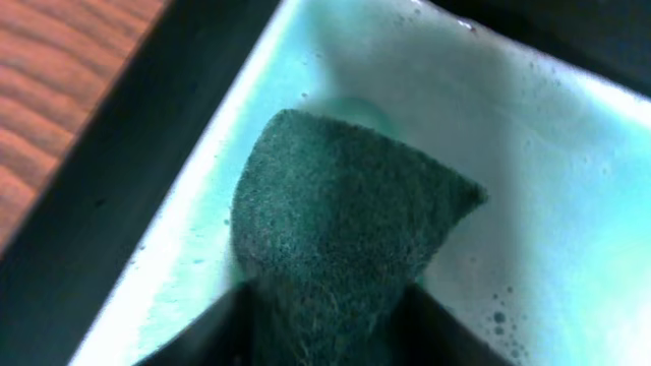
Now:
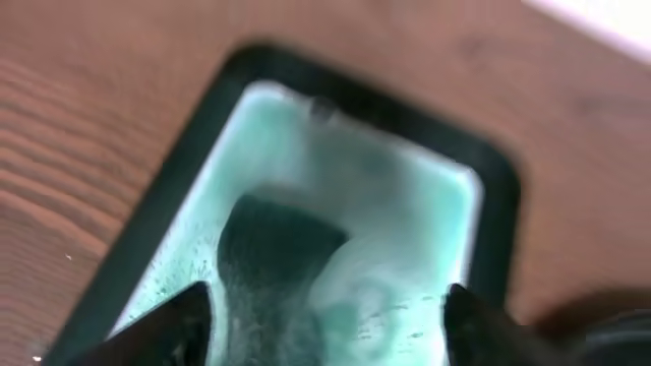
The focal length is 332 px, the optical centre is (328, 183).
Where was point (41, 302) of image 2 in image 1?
out of view
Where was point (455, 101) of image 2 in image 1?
out of view
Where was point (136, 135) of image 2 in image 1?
[128, 46]
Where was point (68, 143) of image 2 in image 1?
[24, 56]
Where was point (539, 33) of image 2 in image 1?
out of view
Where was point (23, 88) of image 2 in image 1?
out of view
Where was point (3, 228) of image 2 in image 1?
out of view
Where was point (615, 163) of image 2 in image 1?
out of view
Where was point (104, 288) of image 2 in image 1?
[33, 305]
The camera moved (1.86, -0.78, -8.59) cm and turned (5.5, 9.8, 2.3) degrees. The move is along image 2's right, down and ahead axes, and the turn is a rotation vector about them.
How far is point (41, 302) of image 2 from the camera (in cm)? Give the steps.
Match in image 1: out of view, so can't triangulate
Depth ≈ 16.2 cm
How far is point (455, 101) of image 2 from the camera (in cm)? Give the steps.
Match in image 1: out of view, so can't triangulate
Depth ≈ 26.2 cm
